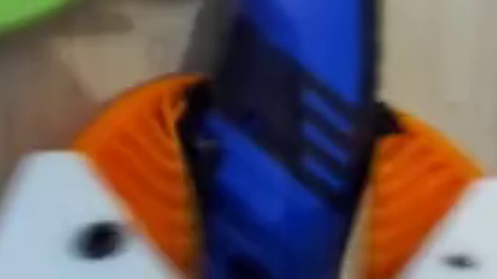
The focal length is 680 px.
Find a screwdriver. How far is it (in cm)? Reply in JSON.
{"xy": [281, 117], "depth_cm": 17.0}
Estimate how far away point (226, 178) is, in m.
0.17
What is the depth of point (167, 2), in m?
0.19
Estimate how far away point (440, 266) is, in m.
0.14
